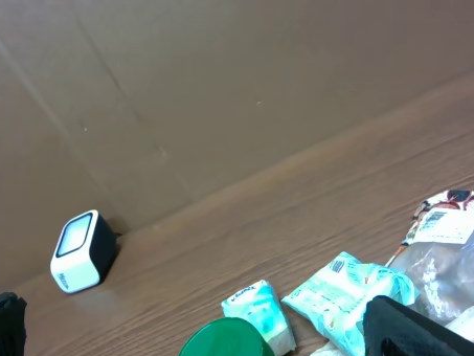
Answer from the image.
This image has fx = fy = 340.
- Should you shift left or right to be lined up with the green lid at (225, 351)?
- right
- what is distance of the green lid at (225, 351) to the camera
No need to be exact. Spell it out.
- twenty-two centimetres
- Give the up/down error between the gripper's forward axis and the green lid at (225, 351), measured in the wrist camera view. No need to be exact. Spell it out.
- down by eleven centimetres
